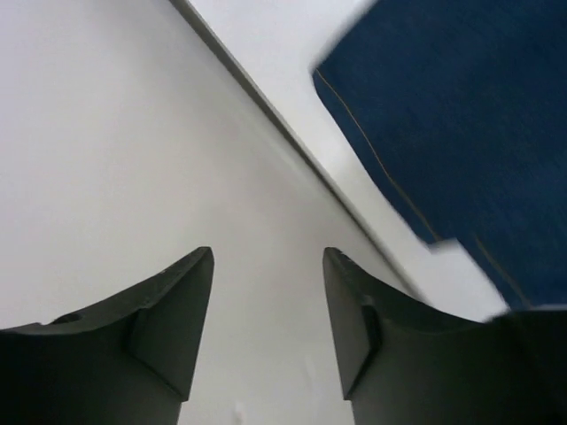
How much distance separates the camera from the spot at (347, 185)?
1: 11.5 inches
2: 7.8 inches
1
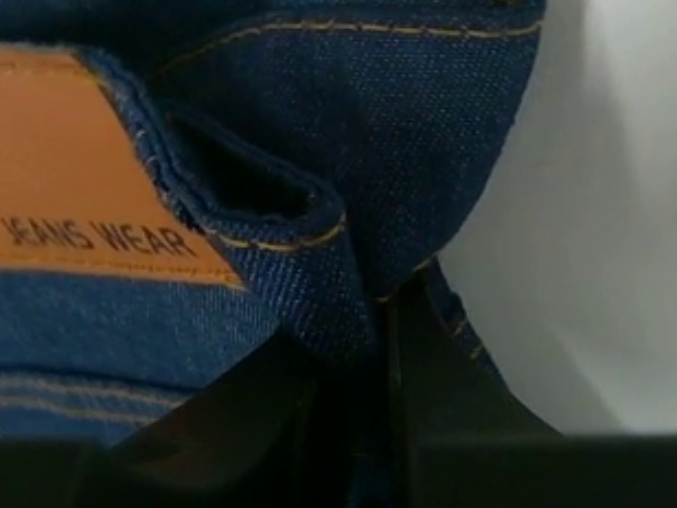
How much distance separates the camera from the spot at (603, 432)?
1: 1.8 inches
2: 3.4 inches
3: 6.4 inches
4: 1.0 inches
3
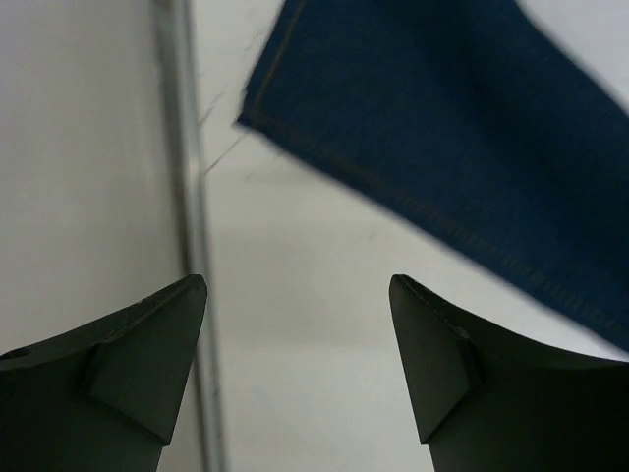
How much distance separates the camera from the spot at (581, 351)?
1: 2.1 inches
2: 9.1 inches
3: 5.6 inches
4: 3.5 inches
2
